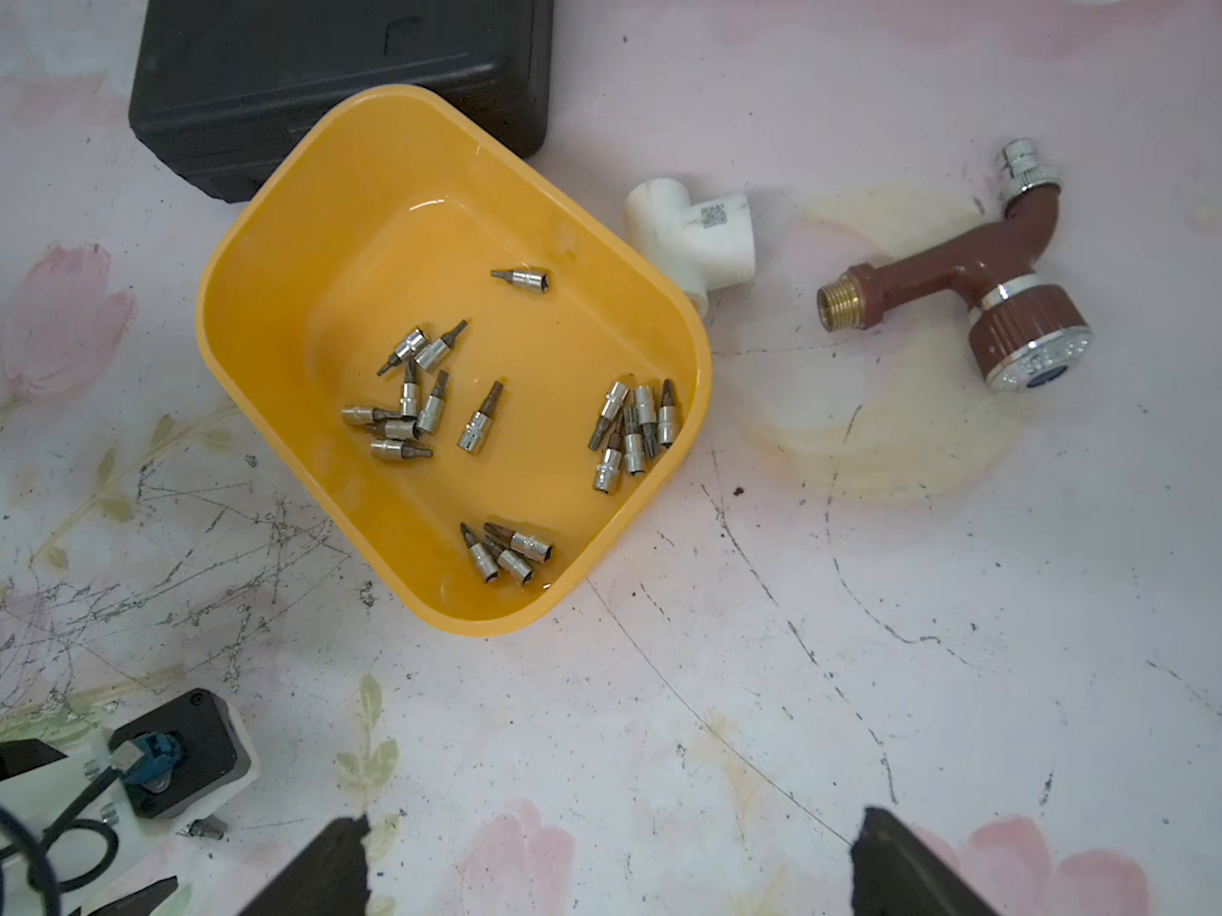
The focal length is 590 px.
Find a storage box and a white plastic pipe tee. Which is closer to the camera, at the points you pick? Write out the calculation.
Storage box: at (336, 225), depth ≈ 32.2 cm
White plastic pipe tee: at (681, 244), depth ≈ 27.1 cm
Depths: 27.1 < 32.2
Closer: white plastic pipe tee
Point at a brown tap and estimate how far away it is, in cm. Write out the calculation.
Position in the image: (979, 272)
Opposite edges: (935, 244), (1043, 383)
Size in pixels = √((1043 - 935)² + (383 - 244)²) = 176 px
Physical size ≈ 7.2 cm
Distance = focal length × physical size / size in pixels = 590 × 7.2 / 176 = 24.1 cm
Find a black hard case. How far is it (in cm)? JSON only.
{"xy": [336, 62], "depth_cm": 29.6}
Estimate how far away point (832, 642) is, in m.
0.26
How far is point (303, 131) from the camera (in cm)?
31.3
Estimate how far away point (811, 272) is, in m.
0.29
